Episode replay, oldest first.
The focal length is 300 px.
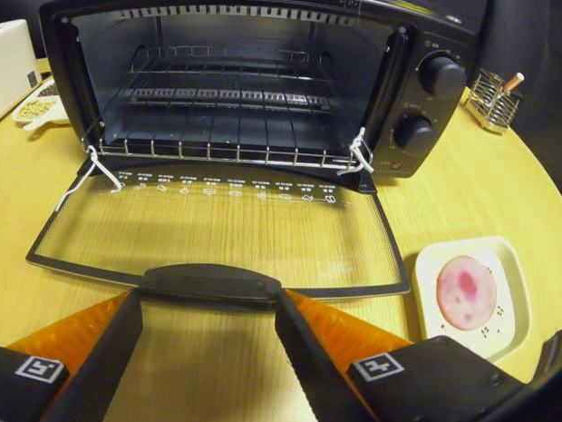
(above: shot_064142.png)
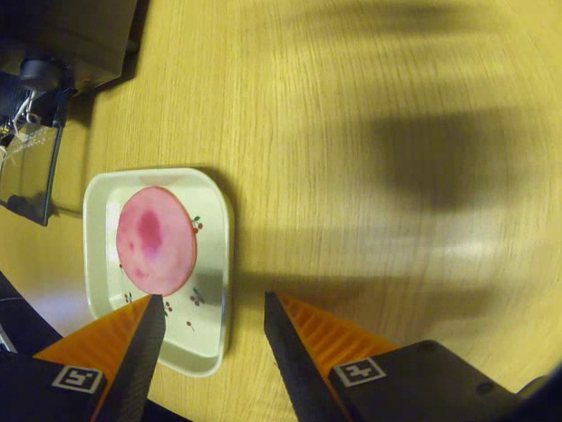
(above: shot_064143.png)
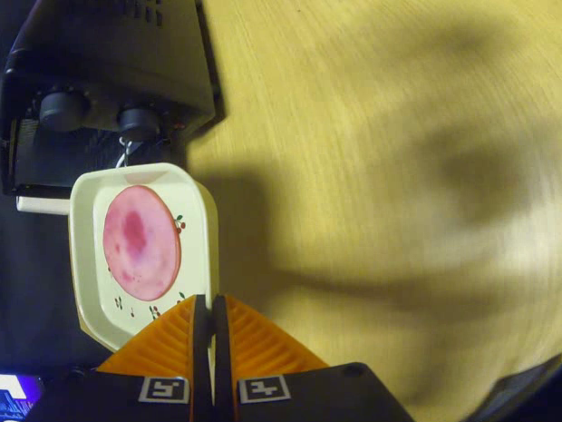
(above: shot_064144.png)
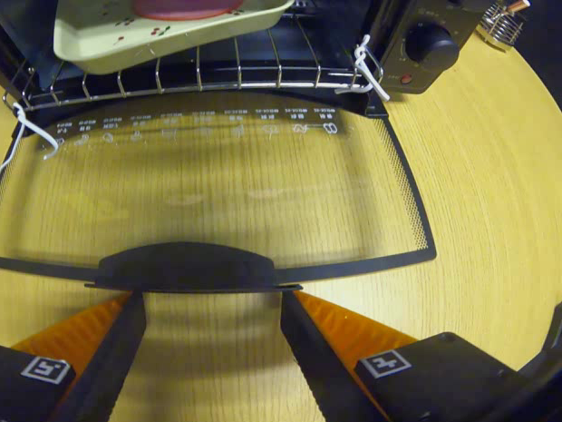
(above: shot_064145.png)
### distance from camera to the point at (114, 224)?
about 0.172m

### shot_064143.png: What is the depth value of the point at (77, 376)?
about 0.058m

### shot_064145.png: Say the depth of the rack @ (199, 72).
about 0.154m

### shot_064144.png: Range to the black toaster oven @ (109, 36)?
about 0.163m

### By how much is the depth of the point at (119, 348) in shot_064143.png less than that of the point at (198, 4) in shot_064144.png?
0.200m

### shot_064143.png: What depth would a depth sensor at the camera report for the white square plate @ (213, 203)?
about 0.179m

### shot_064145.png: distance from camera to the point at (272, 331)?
about 0.171m

